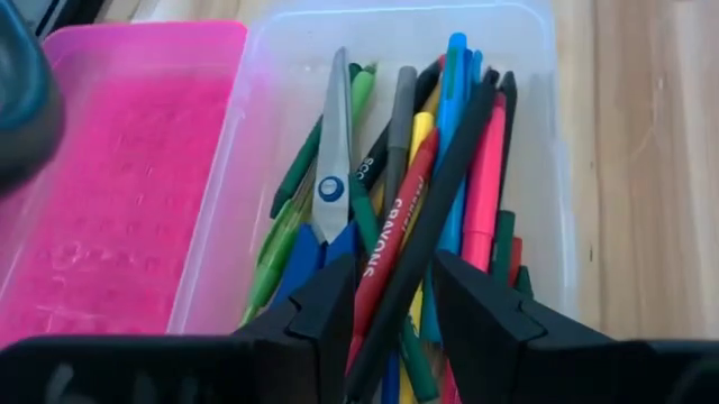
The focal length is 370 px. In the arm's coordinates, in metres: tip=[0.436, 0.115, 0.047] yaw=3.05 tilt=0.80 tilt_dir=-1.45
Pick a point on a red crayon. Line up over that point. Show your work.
Red crayon: pixel (387, 242)
Going straight down, the gripper lands at: (401, 280)
Offset right in the picture ≈ -0.004 m
Offset up in the picture ≈ 0.014 m
Picture right, in the arm's axes = (cos(yaw), sin(yaw)) = (cos(3.05), sin(3.05)) = (-0.996, 0.091)
Picture up, in the arm's axes = (-sin(yaw), cos(yaw)) = (-0.091, -0.996)
Move = offset right × picture right + offset up × picture up = -0.004 × (-0.996, 0.091) + 0.014 × (-0.091, -0.996) = (0.003, -0.014) m
New position = tip + move = (0.436, 0.115) + (0.003, -0.014) = (0.439, 0.101) m
Distance to move = √(0.003² + (-0.014)²) = 0.014 m
Lined up to begin with (within 0.02 m)? 0.014 < 0.02, so yes
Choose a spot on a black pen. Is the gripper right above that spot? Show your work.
Black pen: pixel (461, 168)
Going straight down, the gripper lands at: (401, 280)
Offset right in the picture ≈ 0.024 m
Offset up in the picture ≈ 0.041 m
Picture right, in the arm's axes = (cos(yaw), sin(yaw)) = (cos(3.05), sin(3.05)) = (-0.996, 0.091)
Picture up, in the arm's axes = (-sin(yaw), cos(yaw)) = (-0.091, -0.996)
Move = offset right × picture right + offset up × picture up = 0.024 × (-0.996, 0.091) + 0.041 × (-0.091, -0.996) = (-0.028, -0.039) m
New position = tip + move = (0.436, 0.115) + (-0.028, -0.039) = (0.408, 0.076) m
Distance to move = √((-0.028)² + (-0.039)²) = 0.048 m
Lined up (within 0.02 m)? 0.048 ≥ 0.02, so no
